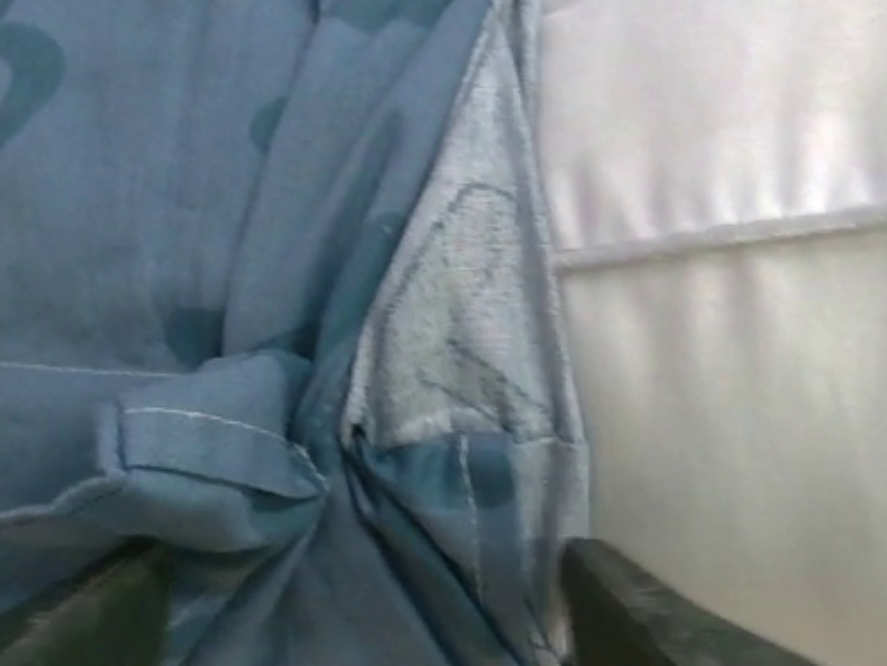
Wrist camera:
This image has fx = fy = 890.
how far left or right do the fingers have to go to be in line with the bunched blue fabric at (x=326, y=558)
0.006 m to the left
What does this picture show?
A close-up of creased blue patterned fabric with pale stitching and a lighter underside showing, next to a smooth whitish surface, with two dark gripper fingers at the bottom edge.
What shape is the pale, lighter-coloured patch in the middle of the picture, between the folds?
Roughly triangular
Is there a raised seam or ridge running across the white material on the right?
Yes, there is.
